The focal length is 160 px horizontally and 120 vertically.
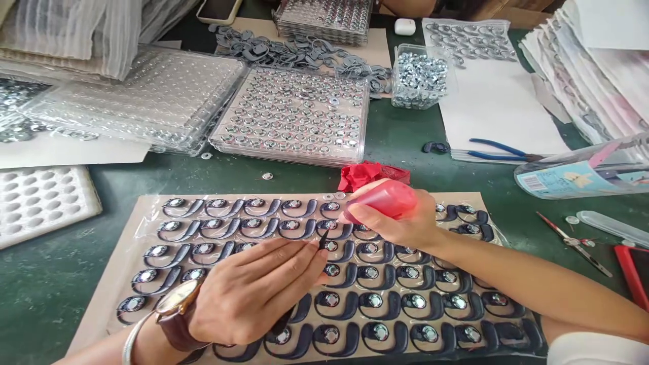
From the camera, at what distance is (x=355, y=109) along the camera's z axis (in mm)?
254

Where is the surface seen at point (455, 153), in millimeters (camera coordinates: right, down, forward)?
(244, -70, 308)

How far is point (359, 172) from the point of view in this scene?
0.227 meters

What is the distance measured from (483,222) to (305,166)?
1.035ft

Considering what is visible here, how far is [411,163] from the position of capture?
296mm

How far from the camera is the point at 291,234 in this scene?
22.7 cm

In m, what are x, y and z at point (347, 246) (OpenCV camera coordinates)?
(0.024, 0.125, 0.224)

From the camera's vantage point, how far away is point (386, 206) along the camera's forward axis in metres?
0.134

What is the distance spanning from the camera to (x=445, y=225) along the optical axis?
251 millimetres

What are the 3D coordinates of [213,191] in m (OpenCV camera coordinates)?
(-0.184, 0.023, 0.246)

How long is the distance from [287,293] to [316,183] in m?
0.182

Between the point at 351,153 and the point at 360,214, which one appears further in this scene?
the point at 351,153

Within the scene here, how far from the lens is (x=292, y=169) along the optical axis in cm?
27.1

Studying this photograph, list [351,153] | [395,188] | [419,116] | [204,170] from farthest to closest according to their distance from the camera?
[419,116] > [204,170] > [351,153] > [395,188]

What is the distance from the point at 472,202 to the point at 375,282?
23.1 centimetres

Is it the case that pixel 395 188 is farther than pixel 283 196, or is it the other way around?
pixel 283 196

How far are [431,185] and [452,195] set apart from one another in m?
0.039

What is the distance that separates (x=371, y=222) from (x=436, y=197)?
199 millimetres

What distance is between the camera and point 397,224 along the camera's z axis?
5.78 inches

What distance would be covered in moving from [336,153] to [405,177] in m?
0.132

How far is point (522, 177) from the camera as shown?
0.288 meters

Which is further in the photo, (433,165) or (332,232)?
(433,165)

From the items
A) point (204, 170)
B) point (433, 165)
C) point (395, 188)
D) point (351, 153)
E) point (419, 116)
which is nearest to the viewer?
point (395, 188)
